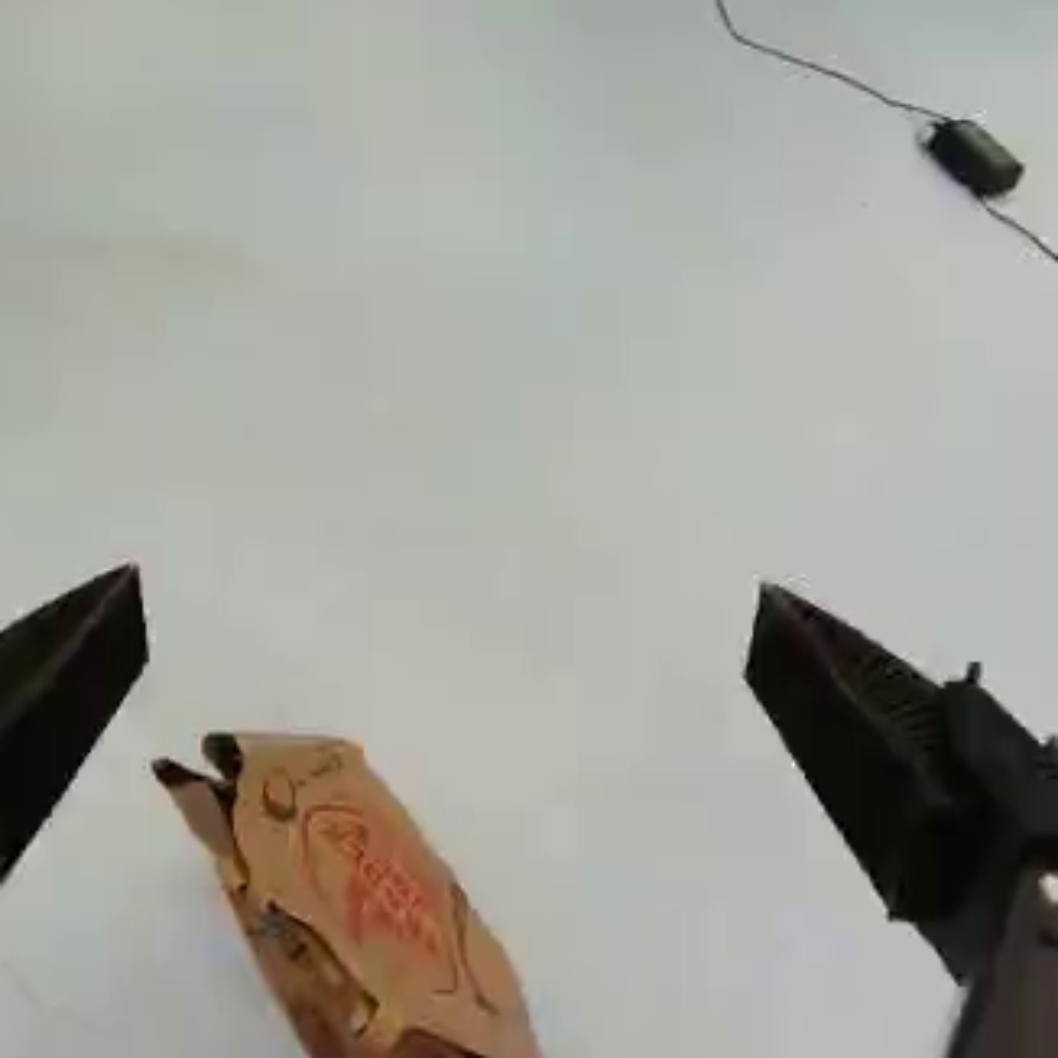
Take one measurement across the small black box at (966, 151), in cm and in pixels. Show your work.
Actual span: about 21.2 cm
Edge pixels: (932, 121), (1012, 193)
Span in the image = sqrt((1012 - 932)^2 + (193 - 121)^2) = 108 px
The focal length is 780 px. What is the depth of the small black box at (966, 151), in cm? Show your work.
Distance = focal length * actual span / span in the image = 780 * 21.2 / 108 = 153.1 cm
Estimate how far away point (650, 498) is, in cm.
109.9
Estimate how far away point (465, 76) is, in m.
1.649
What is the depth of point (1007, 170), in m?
1.488
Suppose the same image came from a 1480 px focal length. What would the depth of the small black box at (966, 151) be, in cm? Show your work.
Distance = focal length * actual span / span in the image = 1480 * 21.2 / 108 = 290.5 cm
